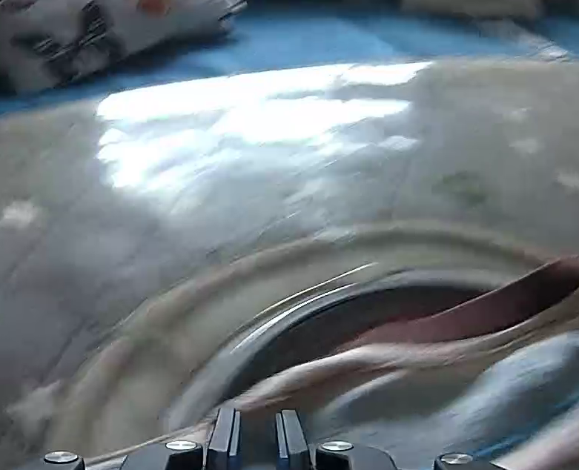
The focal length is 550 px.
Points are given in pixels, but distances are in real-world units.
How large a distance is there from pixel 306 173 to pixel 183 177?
0.228ft

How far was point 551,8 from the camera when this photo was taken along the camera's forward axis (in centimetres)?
201.3

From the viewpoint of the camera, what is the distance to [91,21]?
1134mm

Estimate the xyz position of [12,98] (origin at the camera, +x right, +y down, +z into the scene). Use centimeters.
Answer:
(-57.7, -30.2, 104.1)

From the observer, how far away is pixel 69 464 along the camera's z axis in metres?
0.087

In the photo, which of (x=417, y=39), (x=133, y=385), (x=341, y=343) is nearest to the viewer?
(x=133, y=385)

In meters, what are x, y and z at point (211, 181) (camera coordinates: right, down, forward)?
(-0.043, -0.030, 0.303)

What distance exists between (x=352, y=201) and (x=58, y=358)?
0.172 m

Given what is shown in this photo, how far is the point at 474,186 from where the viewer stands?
12.68 inches

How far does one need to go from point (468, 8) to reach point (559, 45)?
1.129 feet

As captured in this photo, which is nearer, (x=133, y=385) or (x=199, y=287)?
(x=133, y=385)

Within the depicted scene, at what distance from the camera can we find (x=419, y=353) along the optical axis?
0.702 ft

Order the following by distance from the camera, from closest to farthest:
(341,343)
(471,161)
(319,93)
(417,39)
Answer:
1. (341,343)
2. (471,161)
3. (319,93)
4. (417,39)

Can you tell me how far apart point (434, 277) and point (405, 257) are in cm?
1.8

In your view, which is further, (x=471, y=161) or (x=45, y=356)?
(x=471, y=161)

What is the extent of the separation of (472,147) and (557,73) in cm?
23.4

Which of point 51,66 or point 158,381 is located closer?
point 158,381

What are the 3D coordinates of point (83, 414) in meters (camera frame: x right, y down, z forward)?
(-0.076, 0.065, 0.187)

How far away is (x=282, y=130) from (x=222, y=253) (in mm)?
121

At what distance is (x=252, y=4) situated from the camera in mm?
1586

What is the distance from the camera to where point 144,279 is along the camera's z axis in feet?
0.795

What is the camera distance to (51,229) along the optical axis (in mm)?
262

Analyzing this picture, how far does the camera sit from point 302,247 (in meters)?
0.267
